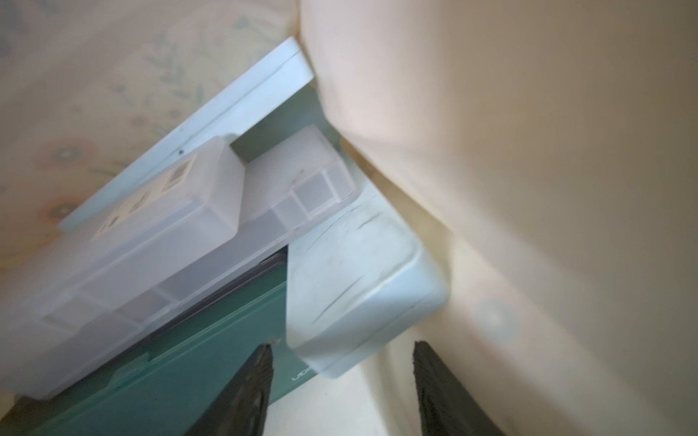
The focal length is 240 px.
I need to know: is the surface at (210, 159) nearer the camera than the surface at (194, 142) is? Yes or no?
Yes.

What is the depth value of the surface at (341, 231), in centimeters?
12.8 cm.

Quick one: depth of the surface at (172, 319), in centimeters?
15.3 cm.

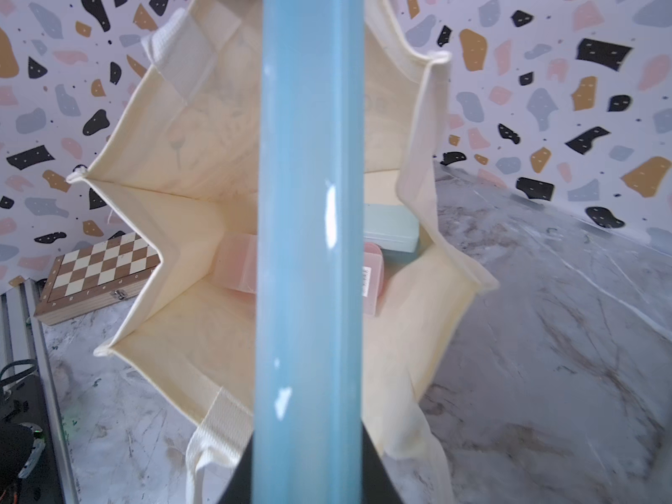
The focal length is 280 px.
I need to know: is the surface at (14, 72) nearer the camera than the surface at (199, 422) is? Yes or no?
No.

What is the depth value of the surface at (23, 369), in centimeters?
37.1 cm.

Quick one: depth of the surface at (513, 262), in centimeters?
43.9 cm.

